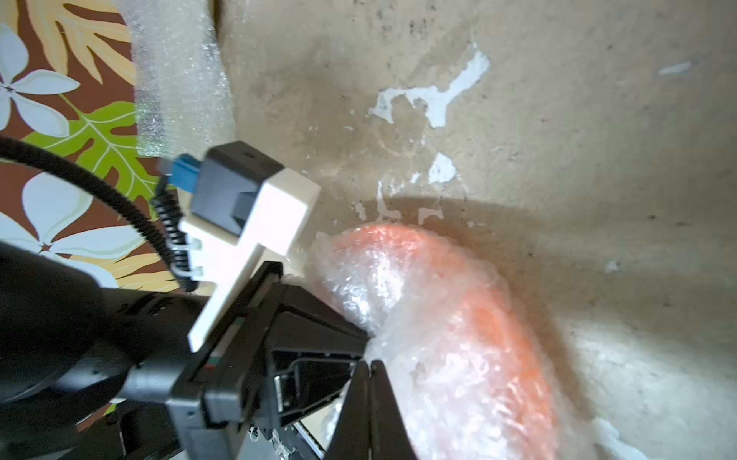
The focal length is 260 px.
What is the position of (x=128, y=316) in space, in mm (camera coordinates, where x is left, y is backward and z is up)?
(131, -142, -45)

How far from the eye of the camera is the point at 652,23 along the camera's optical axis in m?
0.077

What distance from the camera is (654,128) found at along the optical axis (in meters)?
0.081

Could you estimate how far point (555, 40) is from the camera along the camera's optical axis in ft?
0.303

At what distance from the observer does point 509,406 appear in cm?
10.0

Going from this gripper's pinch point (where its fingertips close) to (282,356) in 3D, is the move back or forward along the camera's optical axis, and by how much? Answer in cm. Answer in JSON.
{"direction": "forward", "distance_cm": 3.7}

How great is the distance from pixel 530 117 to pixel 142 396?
22.0 centimetres

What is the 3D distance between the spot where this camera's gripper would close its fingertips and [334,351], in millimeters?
49

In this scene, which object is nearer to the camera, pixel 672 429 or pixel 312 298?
pixel 672 429

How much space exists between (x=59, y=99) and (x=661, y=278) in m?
0.724

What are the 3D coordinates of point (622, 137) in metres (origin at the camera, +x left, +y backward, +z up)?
(-0.085, -0.085, 0.028)

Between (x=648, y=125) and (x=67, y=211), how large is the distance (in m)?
0.716

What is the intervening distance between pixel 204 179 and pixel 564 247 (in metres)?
0.145

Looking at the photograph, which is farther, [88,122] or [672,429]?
[88,122]

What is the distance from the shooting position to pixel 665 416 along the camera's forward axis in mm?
90

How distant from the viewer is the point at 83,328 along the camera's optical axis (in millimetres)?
119

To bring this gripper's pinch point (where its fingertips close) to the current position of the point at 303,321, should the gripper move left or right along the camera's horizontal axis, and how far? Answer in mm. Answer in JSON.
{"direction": "left", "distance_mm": 36}

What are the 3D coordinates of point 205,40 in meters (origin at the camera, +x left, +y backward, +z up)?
(0.157, -0.253, 0.173)

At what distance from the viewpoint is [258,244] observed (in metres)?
0.114

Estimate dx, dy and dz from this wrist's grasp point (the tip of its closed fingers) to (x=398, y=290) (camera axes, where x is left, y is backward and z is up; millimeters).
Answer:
(-16, -38, 21)

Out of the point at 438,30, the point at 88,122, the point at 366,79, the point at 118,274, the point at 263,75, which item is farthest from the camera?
the point at 118,274

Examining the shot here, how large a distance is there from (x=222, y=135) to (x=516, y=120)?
0.299 m

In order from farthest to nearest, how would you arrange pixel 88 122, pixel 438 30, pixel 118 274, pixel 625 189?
pixel 118 274 > pixel 88 122 > pixel 438 30 > pixel 625 189

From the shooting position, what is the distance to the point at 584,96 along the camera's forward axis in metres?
0.090

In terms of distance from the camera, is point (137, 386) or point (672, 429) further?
point (137, 386)

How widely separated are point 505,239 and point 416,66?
0.090 metres

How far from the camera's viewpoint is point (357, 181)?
0.564 feet
